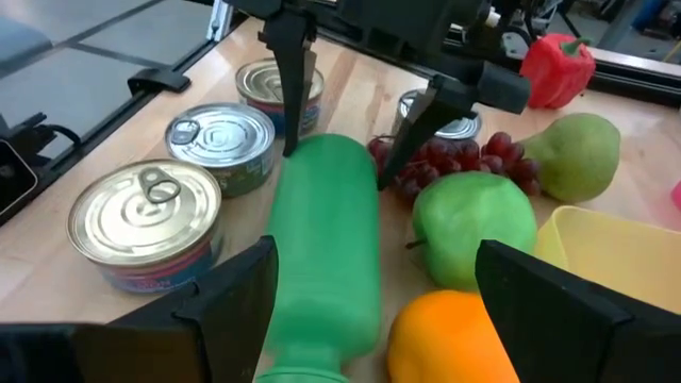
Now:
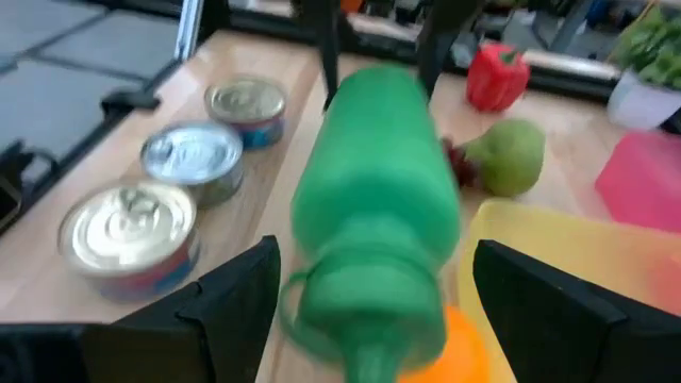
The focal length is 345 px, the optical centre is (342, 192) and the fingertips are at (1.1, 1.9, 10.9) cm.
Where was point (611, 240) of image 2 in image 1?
out of view
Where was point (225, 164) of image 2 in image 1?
[254, 149]
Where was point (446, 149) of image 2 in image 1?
[503, 146]
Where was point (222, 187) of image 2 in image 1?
[251, 174]
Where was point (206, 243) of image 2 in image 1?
[230, 235]
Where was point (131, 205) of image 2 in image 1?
[150, 189]
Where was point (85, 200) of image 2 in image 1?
[101, 181]
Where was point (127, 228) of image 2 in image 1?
[144, 213]
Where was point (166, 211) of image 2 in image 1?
[188, 197]
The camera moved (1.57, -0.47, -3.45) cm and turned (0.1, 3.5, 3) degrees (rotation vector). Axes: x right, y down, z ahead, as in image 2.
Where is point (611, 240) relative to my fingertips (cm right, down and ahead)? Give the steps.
In image 1: out of view, so can't triangulate
Estimated depth ≈ 27.2 cm
Right of the camera ≈ 21.5 cm
Down from the camera ≈ 3.8 cm
Offset = (right, down, depth) - fingertips = (21.5, 3.8, 27.2) - (1.1, 1.9, 10.9) = (20.4, 1.9, 16.3) cm
Is that point where the fingertips would close? no
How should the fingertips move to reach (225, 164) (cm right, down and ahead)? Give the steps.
In image 1: (254, 149)
Lens distortion: small
Corrected for the turn = (254, 149) rotated by (-0.1, -3.5, -3) degrees = (229, 154)
Shift in y = 154 - 164 = -10 px
Pixels from centre = 154 - 192 = -38 px
Depth = (focal length * move down - pixels from centre * move ahead) / shift = (345 * (-0.47) - (-38) * (-3.45)) / (-10) = (-162.15 - 131.1) / (-10) = -293.25 / (-10) = 29.3 cm
Right of the camera = (x - centre x) * depth / focal length = (225 - 342) * 29.3 / 345 = -9.9 cm
Down from the camera = (y - centre y) * depth / focal length = (164 - 192) * 29.3 / 345 = -2.4 cm
Offset = (right, down, depth) - fingertips = (-9.9, -2.4, 29.3) - (1.1, 1.9, 10.9) = (-11.0, -4.3, 18.4) cm
Is that point where the fingertips would close? no
